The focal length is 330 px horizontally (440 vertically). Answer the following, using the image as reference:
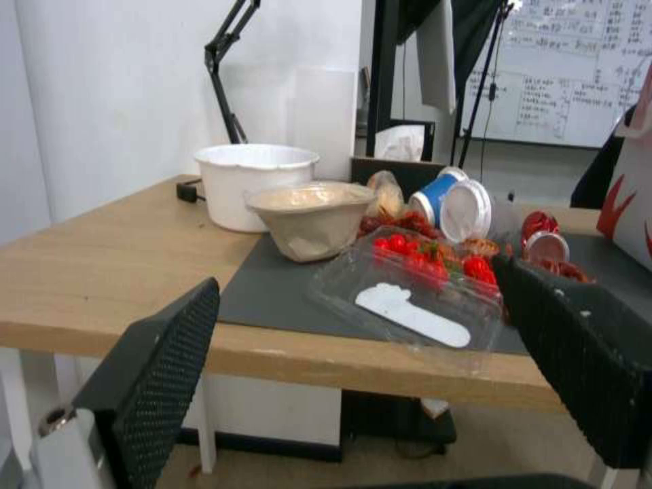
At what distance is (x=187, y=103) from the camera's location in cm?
90.0

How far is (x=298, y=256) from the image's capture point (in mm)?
460

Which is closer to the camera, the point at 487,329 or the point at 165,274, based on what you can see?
the point at 487,329

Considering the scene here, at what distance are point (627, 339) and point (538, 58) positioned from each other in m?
2.960

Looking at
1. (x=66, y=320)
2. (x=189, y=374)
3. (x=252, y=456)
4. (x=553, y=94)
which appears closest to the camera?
(x=189, y=374)

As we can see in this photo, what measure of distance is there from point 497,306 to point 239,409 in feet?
3.243

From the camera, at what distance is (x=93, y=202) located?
3.238 ft

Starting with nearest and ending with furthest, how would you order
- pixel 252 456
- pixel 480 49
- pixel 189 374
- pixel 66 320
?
pixel 189 374
pixel 66 320
pixel 252 456
pixel 480 49

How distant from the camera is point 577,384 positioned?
83 mm

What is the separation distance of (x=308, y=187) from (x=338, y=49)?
421mm

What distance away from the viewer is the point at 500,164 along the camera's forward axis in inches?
113.42

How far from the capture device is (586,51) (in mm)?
2372

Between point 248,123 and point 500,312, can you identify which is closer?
point 500,312

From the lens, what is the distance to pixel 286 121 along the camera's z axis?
0.891 m

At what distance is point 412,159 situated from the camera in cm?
83.1

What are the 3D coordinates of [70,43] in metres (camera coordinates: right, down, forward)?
(-0.687, -0.413, 0.880)

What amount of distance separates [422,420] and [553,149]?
248.9 centimetres

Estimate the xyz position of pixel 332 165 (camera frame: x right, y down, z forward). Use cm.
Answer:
(1.8, -16.8, 89.5)

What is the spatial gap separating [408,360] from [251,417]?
973mm

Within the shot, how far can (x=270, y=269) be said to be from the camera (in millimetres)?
446

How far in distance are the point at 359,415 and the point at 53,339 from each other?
106.4cm

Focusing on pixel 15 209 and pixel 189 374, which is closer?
pixel 189 374

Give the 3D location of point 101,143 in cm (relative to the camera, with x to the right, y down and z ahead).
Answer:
(-64.4, -22.6, 94.2)
